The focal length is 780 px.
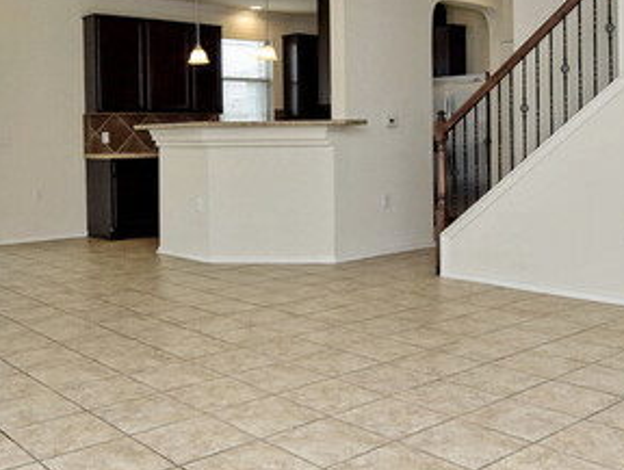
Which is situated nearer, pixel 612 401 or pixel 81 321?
pixel 612 401

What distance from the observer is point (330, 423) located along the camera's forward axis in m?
3.07

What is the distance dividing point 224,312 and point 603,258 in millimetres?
2430

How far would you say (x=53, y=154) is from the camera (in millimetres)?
8348

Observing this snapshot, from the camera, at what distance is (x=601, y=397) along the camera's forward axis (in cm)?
335

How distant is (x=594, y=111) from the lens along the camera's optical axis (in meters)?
4.94

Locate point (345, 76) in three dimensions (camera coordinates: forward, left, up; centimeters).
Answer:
(671, -29, 139)

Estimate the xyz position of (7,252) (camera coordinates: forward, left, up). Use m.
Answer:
(7.52, 2.96, -0.15)

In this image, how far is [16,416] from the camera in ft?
10.3

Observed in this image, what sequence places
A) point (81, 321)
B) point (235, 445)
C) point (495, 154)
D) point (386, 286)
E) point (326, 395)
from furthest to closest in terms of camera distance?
point (495, 154) > point (386, 286) > point (81, 321) > point (326, 395) > point (235, 445)

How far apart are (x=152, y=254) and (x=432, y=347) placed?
3925 millimetres

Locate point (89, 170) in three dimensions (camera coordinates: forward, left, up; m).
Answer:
(8.63, 2.49, 0.74)

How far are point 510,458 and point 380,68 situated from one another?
480cm

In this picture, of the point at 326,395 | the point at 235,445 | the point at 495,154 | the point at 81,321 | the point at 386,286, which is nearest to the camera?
the point at 235,445

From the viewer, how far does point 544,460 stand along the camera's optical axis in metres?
2.74

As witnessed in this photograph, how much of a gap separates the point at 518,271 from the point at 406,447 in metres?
2.96

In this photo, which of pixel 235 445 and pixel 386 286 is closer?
pixel 235 445

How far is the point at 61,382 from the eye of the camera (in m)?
3.57

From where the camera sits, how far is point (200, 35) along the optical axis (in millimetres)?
9345

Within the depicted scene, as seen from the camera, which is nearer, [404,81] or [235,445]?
[235,445]

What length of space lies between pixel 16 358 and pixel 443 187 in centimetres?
338

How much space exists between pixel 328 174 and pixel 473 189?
165 cm

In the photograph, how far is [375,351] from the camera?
403cm
